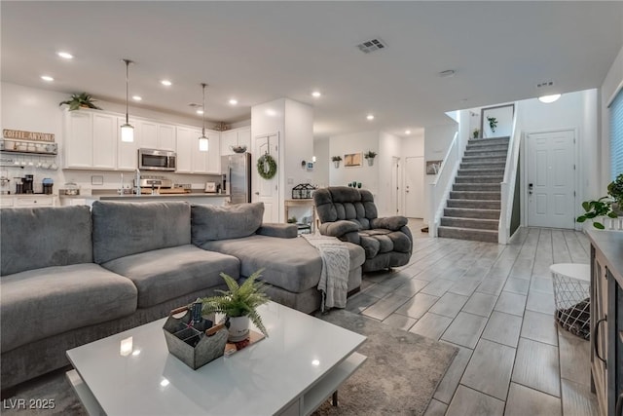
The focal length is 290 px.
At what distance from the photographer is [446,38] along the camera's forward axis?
3.19 metres

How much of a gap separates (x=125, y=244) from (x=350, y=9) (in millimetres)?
2861

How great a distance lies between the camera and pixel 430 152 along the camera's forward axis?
7.99 metres

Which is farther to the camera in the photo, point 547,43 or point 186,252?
point 547,43

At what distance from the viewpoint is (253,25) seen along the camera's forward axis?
2959 millimetres

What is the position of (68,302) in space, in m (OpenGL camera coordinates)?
(-1.32, -0.51, -1.59)

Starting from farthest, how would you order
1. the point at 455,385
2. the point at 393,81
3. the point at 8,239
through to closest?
1. the point at 393,81
2. the point at 8,239
3. the point at 455,385

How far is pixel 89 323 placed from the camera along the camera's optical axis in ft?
5.52

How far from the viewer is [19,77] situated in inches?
170

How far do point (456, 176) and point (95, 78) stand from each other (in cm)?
770

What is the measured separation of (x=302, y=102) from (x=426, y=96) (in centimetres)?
229

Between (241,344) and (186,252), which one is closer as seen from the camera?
(241,344)

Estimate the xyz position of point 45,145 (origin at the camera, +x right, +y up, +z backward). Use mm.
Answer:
(-4327, 1013, -4738)

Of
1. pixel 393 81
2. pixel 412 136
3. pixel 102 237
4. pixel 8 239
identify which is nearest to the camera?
pixel 8 239

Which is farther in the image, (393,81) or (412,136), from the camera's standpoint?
(412,136)

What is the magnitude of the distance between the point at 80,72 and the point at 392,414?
17.8ft

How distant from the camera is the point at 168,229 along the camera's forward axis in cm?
274

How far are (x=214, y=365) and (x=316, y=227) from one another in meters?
4.83

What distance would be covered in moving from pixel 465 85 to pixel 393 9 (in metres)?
2.62

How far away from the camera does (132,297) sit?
5.98 ft

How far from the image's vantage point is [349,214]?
3.79 m

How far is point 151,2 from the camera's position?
8.48 ft

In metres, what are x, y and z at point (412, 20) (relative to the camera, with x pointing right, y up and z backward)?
(0.99, 1.83, -2.86)
